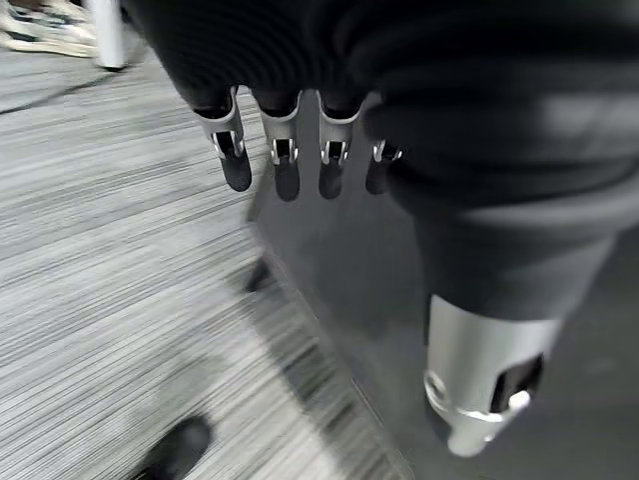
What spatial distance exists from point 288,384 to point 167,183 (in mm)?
505

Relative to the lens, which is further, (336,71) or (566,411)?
(566,411)

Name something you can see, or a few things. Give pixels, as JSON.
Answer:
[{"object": "grey plank floor", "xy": [90, 250]}]

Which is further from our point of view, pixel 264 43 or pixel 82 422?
pixel 82 422

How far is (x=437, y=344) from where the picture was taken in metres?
0.101

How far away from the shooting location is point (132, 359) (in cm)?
53.0

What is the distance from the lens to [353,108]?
0.344 ft

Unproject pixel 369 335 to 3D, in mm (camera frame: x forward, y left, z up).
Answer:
(373, -53, -93)

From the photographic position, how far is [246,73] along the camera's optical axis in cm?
7.6

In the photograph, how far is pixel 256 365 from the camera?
0.599 meters

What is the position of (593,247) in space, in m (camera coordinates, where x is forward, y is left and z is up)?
(0.066, -0.057, 0.002)

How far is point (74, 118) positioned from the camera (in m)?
0.677

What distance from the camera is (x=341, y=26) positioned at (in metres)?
0.061

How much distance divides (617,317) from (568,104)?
189 mm

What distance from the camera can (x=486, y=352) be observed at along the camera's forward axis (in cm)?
9.0

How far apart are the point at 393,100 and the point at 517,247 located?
0.042 meters

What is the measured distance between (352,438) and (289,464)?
133mm
